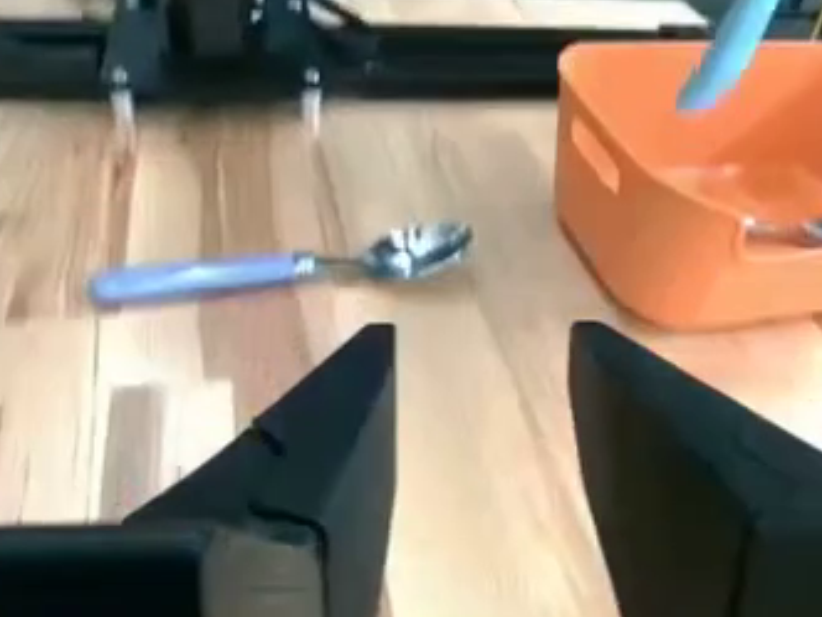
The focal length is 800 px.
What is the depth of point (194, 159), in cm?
42.5
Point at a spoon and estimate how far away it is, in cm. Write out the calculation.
Position in the image: (417, 251)
Endpoints: (93, 298), (465, 245)
Apparent size = sqrt((465 - 93)^2 + (298 - 245)^2) = 376 px
Actual size ≈ 16.1 cm
Distance from the camera = focal length * actual size / apparent size = 800 * 16.1 / 376 = 34.3 cm
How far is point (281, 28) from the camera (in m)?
0.496
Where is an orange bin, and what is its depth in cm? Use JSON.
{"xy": [803, 152], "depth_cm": 46.2}
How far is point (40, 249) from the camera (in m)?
0.353
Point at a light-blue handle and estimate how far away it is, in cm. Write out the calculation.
Position in the image: (169, 281)
Endpoints: (89, 289), (313, 265)
Apparent size = sqrt((313 - 89)^2 + (289 - 265)^2) = 225 px
Actual size ≈ 9.4 cm
Distance from the camera = focal length * actual size / apparent size = 800 * 9.4 / 225 = 33.4 cm
